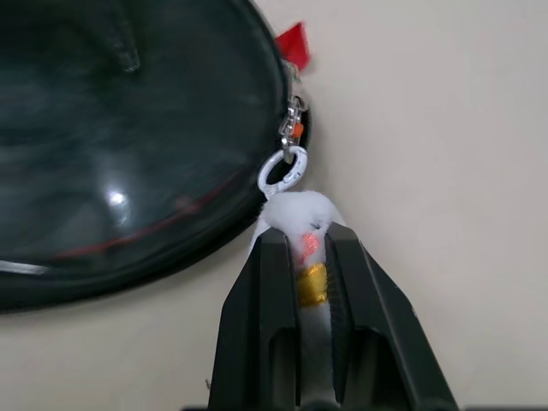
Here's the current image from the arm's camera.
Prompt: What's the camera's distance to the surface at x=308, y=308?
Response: About 7.8 cm

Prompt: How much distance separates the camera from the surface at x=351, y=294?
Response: About 6.5 cm

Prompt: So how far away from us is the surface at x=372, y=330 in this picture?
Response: About 6.0 cm

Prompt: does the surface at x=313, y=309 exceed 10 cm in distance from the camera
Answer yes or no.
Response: No

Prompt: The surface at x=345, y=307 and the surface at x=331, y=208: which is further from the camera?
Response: The surface at x=331, y=208

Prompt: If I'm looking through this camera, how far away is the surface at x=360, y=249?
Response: About 7.7 cm

